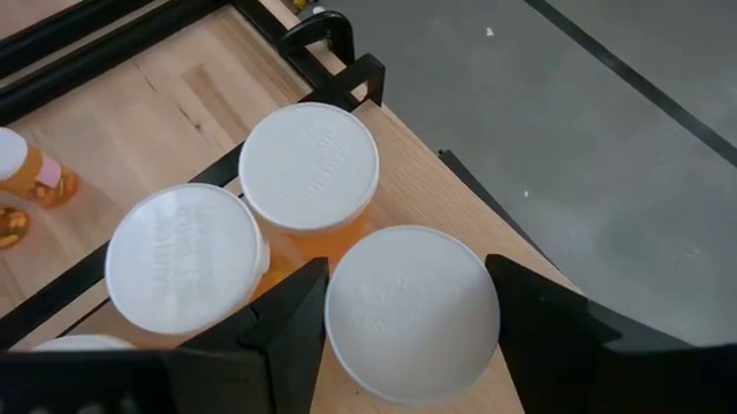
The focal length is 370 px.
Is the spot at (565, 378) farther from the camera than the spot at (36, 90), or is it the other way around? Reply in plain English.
In this photo, of the spot at (565, 378) and the spot at (36, 90), the more distant one is the spot at (36, 90).
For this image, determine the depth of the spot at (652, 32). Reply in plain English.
The spot at (652, 32) lies at roughly 60.9 in from the camera.
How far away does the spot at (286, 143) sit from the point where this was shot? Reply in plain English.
The z-distance from the camera to the spot at (286, 143) is 4.5 in.
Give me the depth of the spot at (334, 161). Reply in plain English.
From the lens, the spot at (334, 161) is about 4.5 in away.
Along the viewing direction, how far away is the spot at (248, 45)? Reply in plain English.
The camera depth at the spot at (248, 45) is 15.5 in.
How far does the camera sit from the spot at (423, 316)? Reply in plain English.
The spot at (423, 316) sits 3.7 in from the camera.
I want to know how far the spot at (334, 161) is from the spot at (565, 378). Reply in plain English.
Straight-line distance, the spot at (334, 161) to the spot at (565, 378): 3.2 in.
